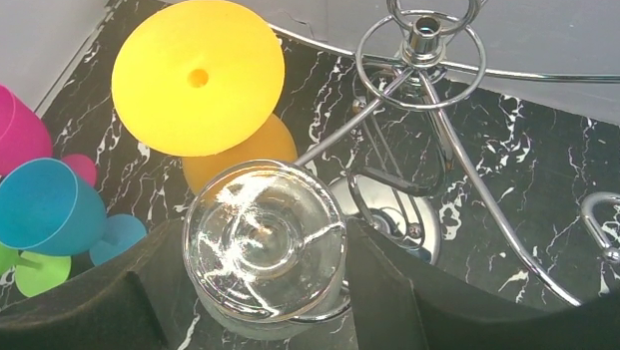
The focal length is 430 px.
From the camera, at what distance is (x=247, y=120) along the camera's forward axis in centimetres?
17.5

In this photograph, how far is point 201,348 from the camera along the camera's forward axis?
18.11 inches

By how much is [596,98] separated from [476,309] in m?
0.536

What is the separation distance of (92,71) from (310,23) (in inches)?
12.95

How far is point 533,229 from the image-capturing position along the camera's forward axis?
1.596ft

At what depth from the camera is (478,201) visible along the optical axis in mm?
502

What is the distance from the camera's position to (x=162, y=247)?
0.111 m

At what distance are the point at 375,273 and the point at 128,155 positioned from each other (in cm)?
52.3

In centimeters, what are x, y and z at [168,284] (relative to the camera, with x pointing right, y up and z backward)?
(-3.9, -3.0, -11.6)

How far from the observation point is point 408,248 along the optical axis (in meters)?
0.468

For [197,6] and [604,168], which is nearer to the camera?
[197,6]

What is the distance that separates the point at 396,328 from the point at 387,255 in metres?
0.021

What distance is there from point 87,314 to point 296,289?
0.086 meters

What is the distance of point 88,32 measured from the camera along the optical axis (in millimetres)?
695

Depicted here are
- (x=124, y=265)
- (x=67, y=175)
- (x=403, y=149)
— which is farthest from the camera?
(x=403, y=149)

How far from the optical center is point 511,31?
473 millimetres

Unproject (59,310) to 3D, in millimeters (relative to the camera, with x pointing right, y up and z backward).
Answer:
(-42, -23, -68)

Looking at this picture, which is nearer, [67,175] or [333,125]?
[67,175]

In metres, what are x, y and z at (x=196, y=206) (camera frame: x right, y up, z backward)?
(-0.040, -0.011, -0.147)

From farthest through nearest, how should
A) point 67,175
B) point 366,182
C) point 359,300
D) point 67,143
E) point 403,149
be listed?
point 67,143
point 403,149
point 366,182
point 67,175
point 359,300

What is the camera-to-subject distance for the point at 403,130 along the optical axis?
1.782 ft

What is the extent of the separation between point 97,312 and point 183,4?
0.517 feet

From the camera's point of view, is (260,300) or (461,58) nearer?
(260,300)
